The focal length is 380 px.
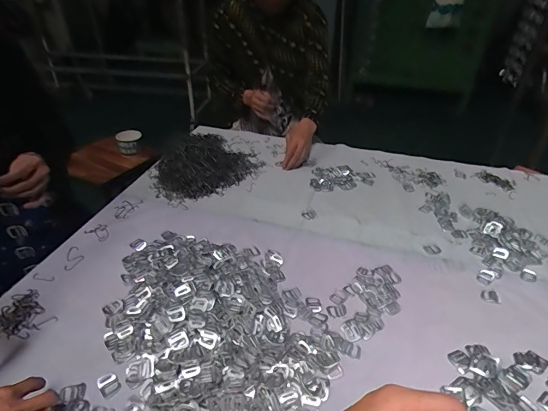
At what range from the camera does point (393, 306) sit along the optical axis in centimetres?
66.5

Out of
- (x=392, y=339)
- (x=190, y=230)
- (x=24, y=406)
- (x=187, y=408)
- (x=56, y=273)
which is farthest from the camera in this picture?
(x=190, y=230)

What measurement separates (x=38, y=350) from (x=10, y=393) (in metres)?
0.15

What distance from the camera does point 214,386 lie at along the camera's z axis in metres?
0.51

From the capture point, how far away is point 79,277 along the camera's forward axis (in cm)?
69.6

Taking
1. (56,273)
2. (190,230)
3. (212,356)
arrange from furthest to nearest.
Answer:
(190,230) > (56,273) > (212,356)

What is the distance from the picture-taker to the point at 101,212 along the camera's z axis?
85.0 centimetres

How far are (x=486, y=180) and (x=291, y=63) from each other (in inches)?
28.27

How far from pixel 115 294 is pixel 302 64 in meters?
0.99

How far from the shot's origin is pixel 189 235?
2.610ft

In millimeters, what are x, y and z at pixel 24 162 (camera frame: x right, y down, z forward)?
(-458, -79, 686)

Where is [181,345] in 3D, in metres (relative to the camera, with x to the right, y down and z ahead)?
(-0.135, 0.203, 0.547)

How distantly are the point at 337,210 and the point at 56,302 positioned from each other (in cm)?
60.5

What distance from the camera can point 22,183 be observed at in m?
0.67

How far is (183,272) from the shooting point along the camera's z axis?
26.14 inches

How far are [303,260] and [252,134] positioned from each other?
1.944ft

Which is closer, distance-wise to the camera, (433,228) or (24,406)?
(24,406)

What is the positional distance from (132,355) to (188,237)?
27.5 centimetres

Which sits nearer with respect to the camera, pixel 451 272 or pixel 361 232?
pixel 451 272

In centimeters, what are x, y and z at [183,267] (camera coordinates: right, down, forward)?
(-16.3, 11.1, 67.4)

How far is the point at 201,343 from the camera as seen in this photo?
551 millimetres

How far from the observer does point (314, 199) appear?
928mm
